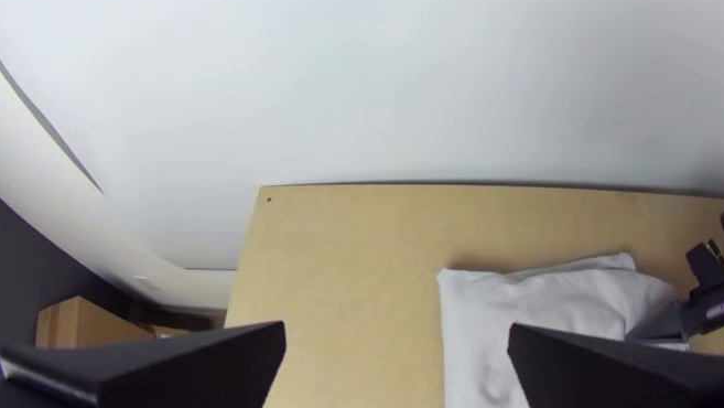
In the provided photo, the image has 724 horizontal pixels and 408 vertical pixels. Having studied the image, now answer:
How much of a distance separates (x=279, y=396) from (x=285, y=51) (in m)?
0.409

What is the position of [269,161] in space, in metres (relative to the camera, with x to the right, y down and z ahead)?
(-0.142, -0.066, 0.571)

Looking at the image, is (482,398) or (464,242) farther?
(464,242)

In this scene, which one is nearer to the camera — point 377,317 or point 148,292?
point 377,317

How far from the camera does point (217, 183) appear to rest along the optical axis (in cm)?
62.8

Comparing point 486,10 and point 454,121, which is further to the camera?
point 454,121

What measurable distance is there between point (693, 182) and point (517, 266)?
1.298 feet

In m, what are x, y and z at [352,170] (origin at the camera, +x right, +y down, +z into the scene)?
(-0.015, -0.051, 0.572)

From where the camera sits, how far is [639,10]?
0.290 meters

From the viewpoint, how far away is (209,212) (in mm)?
708

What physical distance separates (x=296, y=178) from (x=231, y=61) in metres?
0.228

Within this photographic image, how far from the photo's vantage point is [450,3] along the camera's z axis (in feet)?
1.115

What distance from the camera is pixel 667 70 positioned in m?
0.339

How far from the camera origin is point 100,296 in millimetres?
1189

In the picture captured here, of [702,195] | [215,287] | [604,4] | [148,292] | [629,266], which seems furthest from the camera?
[148,292]

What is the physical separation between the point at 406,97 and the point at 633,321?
0.403 metres

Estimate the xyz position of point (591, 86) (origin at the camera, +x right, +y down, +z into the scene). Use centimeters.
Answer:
(27.5, -15.1, 39.1)

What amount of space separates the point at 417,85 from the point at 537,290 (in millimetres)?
288

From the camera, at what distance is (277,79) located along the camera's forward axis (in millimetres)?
441

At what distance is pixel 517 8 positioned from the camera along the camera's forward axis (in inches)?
12.98

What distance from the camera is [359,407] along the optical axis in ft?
1.311

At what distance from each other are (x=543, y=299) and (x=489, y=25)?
0.326 metres

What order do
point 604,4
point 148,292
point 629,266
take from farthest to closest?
point 148,292 → point 629,266 → point 604,4
